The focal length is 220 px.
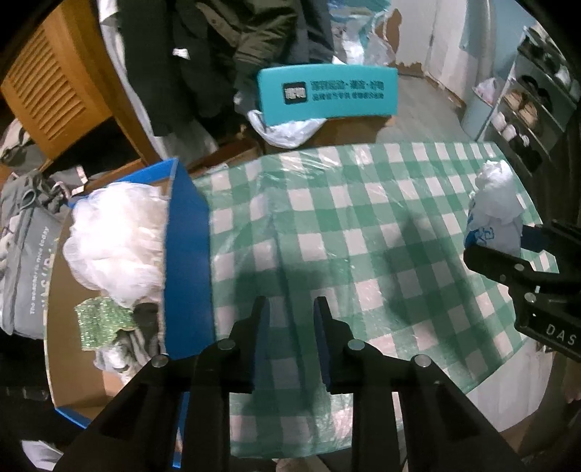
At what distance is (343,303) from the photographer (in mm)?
239

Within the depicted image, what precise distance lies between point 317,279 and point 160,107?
510mm

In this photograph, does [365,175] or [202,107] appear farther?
[202,107]

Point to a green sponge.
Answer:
(103, 321)

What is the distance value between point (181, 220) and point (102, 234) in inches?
3.34

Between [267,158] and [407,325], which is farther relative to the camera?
[267,158]

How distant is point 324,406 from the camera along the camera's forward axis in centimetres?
18.5

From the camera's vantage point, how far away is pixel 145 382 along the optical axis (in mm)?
54

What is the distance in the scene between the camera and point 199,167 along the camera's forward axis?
702 mm

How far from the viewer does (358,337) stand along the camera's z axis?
223mm

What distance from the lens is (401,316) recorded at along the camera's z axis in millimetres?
233

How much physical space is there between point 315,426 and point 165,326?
0.591 feet

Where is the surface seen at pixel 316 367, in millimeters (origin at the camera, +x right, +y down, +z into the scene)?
(28, 127, 203)

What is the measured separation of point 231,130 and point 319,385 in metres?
0.84

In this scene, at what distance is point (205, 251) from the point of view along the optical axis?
0.27 metres

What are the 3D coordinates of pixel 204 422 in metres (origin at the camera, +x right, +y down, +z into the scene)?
(-0.023, 0.047, 0.042)

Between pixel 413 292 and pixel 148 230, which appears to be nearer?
pixel 148 230

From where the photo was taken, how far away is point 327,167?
313 mm
